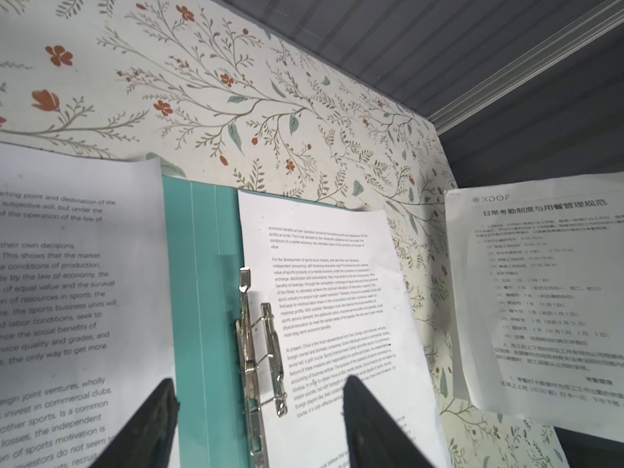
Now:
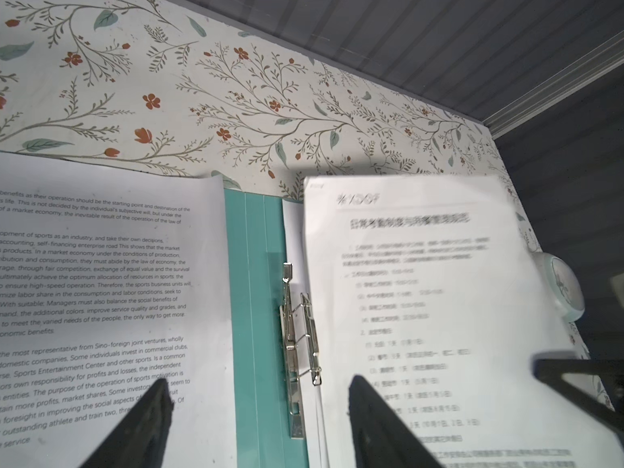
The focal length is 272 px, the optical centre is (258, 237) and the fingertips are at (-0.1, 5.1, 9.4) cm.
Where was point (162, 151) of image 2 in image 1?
[74, 124]
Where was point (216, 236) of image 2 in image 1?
[153, 237]
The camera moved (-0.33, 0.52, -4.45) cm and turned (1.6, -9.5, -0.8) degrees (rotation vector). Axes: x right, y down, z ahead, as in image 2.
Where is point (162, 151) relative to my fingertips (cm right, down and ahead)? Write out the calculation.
Match in image 1: (74, 124)
Lens distortion: small
Corrected for the turn = (74, 124) rotated by (-1.6, 9.5, 0.8) degrees = (136, 140)
Disparity in x = 136 - 162 = -26 px
Pixels from centre = 136 - 258 = -122 px
Depth = (focal length * move right - pixels from centre * move ahead) / disparity = (272 * (-0.33) - (-122) * (-4.45)) / (-26) = (-89.76 - 542.9) / (-26) = -632.66 / (-26) = 24.3 cm
Right of the camera: about -8.7 cm
Down from the camera: about -7.2 cm
Offset = (right, down, depth) - fingertips = (-8.7, -7.2, 24.3) - (-0.1, 5.1, 9.4) = (-8.6, -12.3, 14.9) cm
Is that point where the fingertips would close? no
